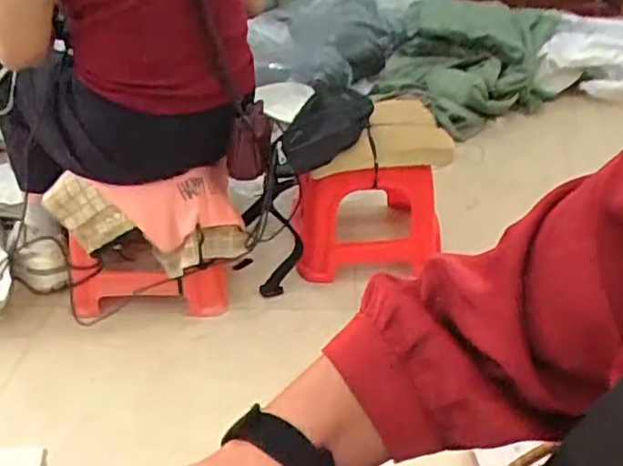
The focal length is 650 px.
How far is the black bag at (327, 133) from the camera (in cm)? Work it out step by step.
Endpoints: (350, 88), (295, 174)
Actual span: about 19.0 cm
Span in pixels = sqrt((350 - 295)^2 + (174 - 88)^2) = 102 px
Distance from the camera = focal length * actual span / span in pixels = 650 * 19.0 / 102 = 121.1 cm
